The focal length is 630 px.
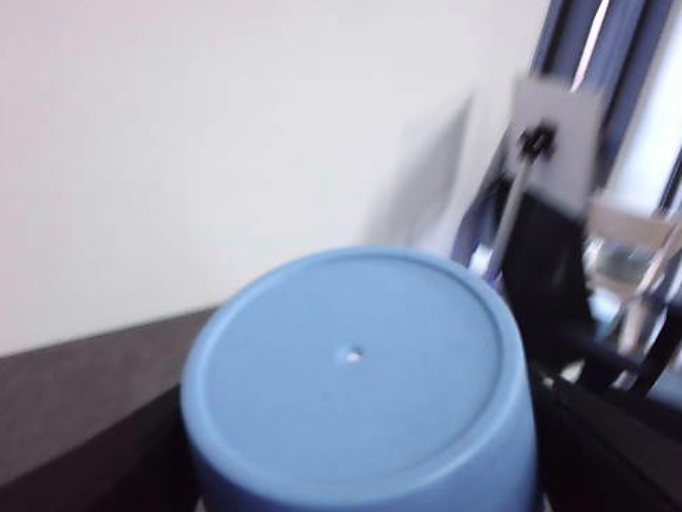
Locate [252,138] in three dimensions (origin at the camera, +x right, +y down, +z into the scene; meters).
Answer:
(-0.120, -0.161, 0.867)

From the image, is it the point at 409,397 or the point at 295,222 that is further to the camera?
the point at 295,222

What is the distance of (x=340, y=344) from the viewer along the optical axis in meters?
0.102

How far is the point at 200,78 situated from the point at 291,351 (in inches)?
28.44

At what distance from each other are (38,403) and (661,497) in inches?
27.55

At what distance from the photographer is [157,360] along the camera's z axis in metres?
0.793

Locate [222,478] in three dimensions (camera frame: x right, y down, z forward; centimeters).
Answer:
(-1.6, 3.1, 8.8)

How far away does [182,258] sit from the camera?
85.8cm

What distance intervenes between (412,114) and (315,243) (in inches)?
11.41

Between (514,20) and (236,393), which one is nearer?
(236,393)

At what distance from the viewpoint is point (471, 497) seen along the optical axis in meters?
0.086

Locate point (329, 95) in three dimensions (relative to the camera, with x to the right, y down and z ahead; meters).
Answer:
(-0.017, -0.240, 0.940)

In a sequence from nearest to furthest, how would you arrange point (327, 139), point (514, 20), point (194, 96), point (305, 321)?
1. point (305, 321)
2. point (194, 96)
3. point (327, 139)
4. point (514, 20)

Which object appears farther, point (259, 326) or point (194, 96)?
point (194, 96)

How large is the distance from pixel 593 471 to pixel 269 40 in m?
0.799

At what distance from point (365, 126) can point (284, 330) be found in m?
0.951

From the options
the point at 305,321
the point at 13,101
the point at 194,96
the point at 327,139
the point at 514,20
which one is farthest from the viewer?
the point at 514,20

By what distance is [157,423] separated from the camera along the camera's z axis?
0.345 ft

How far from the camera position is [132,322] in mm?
840

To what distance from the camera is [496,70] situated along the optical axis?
1.276 meters

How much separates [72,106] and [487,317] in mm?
663

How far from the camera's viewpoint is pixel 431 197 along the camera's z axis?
126.9cm

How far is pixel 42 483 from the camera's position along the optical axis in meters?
0.087
